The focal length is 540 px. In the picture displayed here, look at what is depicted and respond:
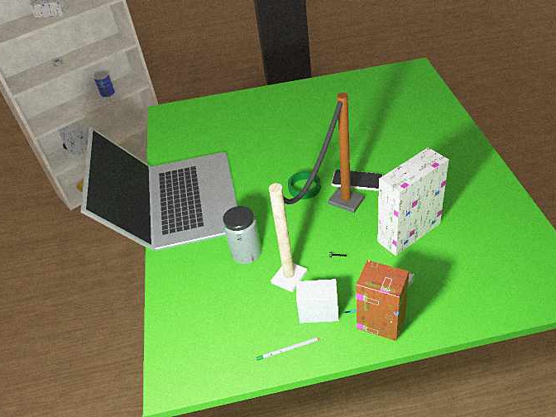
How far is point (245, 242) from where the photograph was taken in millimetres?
1314

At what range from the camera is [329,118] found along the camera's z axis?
1.78m

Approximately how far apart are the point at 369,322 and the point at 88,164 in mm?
823

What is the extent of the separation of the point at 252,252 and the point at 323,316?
0.25 metres

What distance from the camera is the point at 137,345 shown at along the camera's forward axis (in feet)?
7.53

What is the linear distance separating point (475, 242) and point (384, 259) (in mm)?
234

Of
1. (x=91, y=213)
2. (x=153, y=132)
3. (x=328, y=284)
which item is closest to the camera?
(x=328, y=284)

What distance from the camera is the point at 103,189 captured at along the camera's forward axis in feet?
4.64

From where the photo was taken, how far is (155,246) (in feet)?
4.72

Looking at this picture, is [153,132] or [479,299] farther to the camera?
[153,132]

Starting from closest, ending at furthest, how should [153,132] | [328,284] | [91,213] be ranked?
[328,284], [91,213], [153,132]

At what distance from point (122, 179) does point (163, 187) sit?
0.13m

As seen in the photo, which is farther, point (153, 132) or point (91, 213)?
point (153, 132)

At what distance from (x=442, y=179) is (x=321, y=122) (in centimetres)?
59.2

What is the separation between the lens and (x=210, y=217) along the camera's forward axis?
149.3 cm

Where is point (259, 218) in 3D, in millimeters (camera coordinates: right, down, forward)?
(-50, 28, 1484)

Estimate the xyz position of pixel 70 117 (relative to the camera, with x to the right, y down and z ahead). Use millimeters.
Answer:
(-1018, -446, 2725)

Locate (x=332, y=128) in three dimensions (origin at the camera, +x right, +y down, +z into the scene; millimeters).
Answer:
(126, -186, 1256)

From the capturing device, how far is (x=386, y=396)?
6.556ft

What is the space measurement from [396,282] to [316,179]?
0.54 m

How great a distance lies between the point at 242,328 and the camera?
123.8 cm

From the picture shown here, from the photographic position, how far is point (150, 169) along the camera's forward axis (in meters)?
1.67
